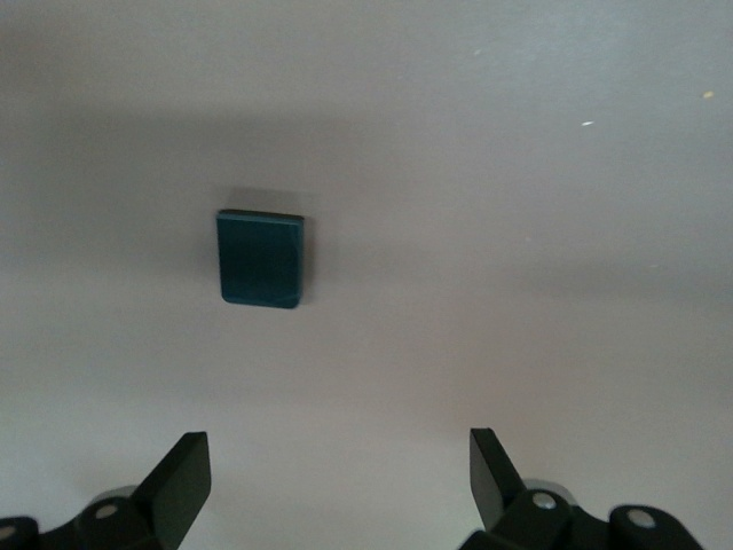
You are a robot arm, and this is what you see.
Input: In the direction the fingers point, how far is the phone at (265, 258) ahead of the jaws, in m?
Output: 0.216 m
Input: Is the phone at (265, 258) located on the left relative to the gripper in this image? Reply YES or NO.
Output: YES
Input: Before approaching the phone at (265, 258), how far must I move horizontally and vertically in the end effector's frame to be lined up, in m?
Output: left 0.075 m, up 0.051 m
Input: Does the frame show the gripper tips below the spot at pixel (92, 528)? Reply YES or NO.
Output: NO
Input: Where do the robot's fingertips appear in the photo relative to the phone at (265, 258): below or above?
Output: below
